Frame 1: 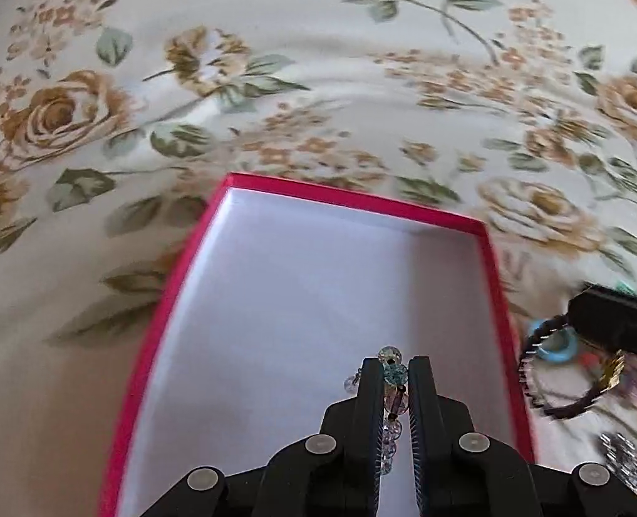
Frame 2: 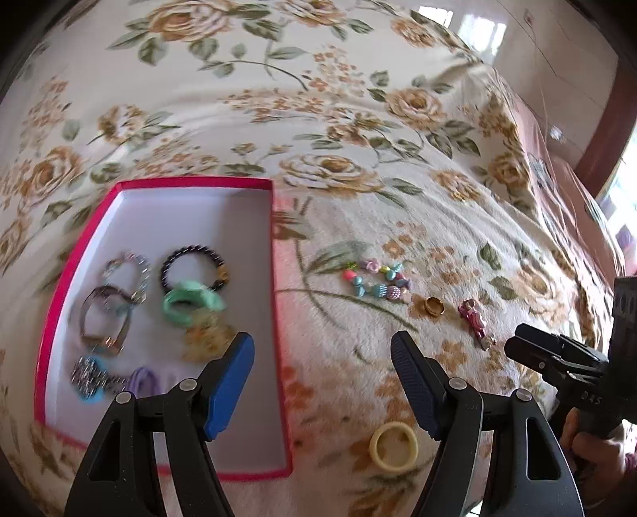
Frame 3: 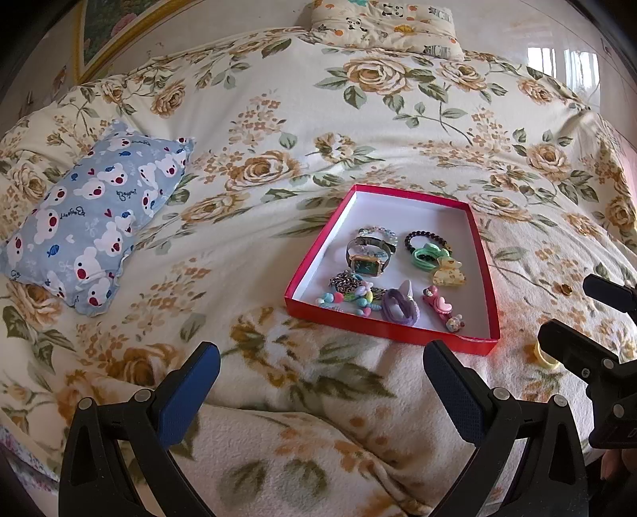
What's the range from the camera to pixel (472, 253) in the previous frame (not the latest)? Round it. It's about 0.29 m away.
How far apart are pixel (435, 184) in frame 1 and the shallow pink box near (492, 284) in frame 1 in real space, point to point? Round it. Close to 0.13 m.
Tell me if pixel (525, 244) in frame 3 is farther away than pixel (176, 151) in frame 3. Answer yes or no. no
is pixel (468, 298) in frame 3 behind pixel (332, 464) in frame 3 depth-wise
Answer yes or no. yes
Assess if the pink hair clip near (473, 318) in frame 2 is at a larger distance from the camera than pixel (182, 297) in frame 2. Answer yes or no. yes
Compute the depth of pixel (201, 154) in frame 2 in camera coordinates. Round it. Around 0.31 m.
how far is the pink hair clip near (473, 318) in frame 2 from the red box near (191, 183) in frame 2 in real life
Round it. roughly 0.35 m
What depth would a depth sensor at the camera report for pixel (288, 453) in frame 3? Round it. It's roughly 0.14 m from the lens.
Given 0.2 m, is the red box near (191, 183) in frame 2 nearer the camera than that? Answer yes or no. no
